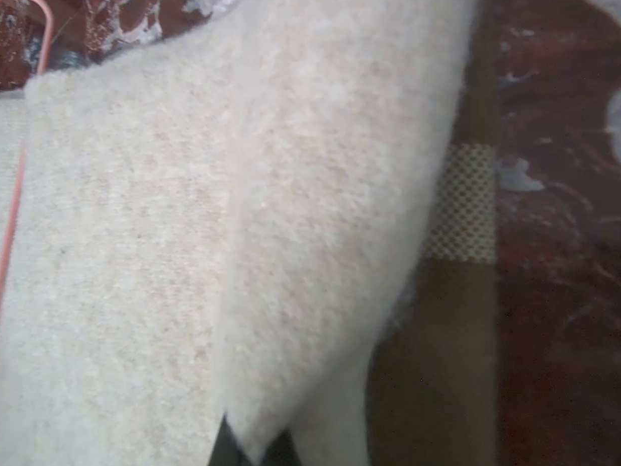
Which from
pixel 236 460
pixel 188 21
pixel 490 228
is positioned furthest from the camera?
pixel 188 21

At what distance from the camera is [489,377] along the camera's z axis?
0.367 ft

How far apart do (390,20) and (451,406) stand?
10.2 cm

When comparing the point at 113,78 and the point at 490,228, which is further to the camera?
the point at 113,78

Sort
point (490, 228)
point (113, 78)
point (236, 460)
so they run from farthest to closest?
point (113, 78), point (490, 228), point (236, 460)

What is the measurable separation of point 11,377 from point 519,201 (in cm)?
24.2

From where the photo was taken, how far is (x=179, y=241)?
119 millimetres

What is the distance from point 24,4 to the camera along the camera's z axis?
0.738ft

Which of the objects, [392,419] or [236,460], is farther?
[392,419]

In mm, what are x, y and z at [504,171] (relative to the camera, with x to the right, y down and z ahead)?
(58, -18, 116)

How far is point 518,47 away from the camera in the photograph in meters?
0.116

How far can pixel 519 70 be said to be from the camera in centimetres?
11.6

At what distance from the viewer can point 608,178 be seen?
0.109m

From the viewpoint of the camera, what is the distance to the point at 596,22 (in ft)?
0.361

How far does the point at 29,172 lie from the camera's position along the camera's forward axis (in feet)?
0.527

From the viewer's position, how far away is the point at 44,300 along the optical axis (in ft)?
0.496

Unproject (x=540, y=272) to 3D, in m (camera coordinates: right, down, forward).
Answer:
(0.065, 0.010, 0.113)

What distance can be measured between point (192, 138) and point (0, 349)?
167 mm

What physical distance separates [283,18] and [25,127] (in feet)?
0.565

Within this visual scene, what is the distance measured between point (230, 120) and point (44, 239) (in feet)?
0.403

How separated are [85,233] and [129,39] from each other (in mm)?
113

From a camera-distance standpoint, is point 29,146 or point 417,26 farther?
point 29,146

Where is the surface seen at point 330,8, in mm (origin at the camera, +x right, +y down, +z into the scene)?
(4, -50, 81)
